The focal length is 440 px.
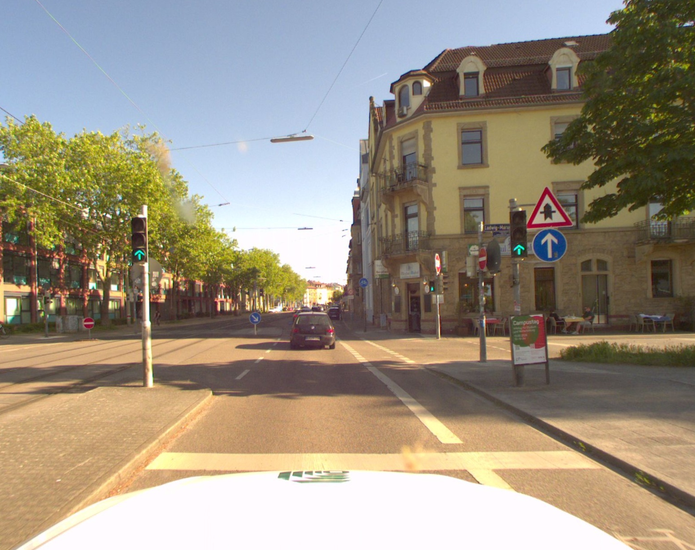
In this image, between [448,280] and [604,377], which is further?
[448,280]

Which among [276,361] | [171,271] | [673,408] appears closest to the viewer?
[673,408]

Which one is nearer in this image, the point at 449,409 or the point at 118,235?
the point at 449,409

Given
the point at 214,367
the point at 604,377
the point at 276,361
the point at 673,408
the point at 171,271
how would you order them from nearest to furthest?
the point at 673,408 → the point at 604,377 → the point at 214,367 → the point at 276,361 → the point at 171,271

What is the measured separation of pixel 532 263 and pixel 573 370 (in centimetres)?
1434

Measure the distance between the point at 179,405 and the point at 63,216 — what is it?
35.8m

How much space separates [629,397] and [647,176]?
4.63 meters

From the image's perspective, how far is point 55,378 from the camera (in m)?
9.26

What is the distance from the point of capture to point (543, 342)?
18.4m

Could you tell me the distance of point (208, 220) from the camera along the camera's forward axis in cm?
5361

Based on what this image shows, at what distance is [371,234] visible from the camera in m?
37.4

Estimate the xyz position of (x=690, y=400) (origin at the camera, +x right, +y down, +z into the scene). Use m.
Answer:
(4.80, 1.77, 6.54)

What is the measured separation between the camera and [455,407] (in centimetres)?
666

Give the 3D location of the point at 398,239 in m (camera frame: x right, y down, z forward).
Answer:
(2.72, -1.90, 24.88)

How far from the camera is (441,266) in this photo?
23350 mm

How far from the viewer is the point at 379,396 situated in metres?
7.52

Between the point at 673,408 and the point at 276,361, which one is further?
the point at 276,361

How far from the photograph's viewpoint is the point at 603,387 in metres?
7.59

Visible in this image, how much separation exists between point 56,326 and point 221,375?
95.8ft

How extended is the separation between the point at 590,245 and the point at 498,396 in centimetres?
1902

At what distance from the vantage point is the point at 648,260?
75.6 feet

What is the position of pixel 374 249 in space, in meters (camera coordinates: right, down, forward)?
(1.99, -1.91, 34.94)

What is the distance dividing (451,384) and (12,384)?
921 cm
